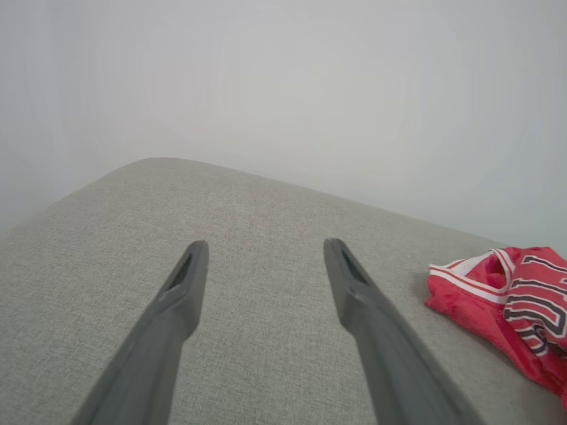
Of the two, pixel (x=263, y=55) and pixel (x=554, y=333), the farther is pixel (x=263, y=55).
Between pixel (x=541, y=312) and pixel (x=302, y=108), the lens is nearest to pixel (x=541, y=312).
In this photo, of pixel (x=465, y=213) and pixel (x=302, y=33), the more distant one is pixel (x=465, y=213).
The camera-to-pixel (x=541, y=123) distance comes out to 57.7 cm.
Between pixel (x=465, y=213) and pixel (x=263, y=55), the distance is 56.5 cm.
